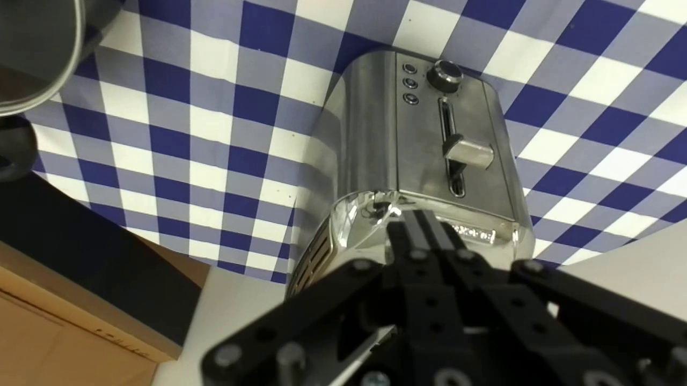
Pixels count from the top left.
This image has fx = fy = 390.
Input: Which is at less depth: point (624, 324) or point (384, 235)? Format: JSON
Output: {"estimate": "point (624, 324)"}
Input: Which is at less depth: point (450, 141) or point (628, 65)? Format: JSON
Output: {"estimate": "point (450, 141)"}
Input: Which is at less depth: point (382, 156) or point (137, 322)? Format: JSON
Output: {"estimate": "point (382, 156)"}
